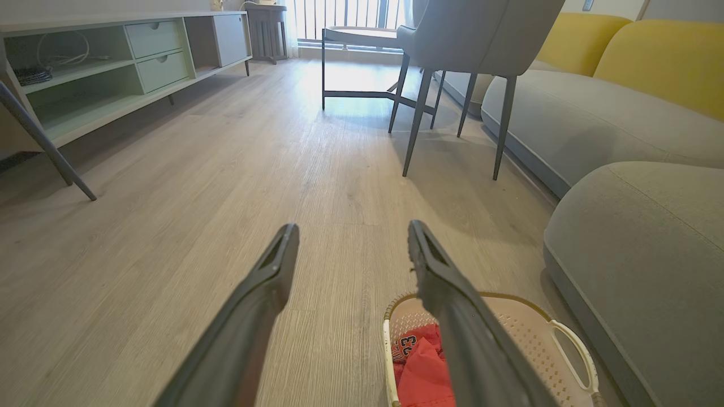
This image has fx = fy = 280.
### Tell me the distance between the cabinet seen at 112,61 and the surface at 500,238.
Approximately 1697 millimetres

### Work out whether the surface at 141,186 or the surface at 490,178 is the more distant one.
The surface at 490,178

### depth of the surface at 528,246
Approximately 832 millimetres

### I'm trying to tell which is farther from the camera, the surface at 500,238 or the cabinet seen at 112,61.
The cabinet seen at 112,61

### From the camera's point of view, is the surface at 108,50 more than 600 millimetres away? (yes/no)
Yes

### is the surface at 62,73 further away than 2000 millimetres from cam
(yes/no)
No

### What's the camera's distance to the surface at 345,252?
Approximately 783 millimetres

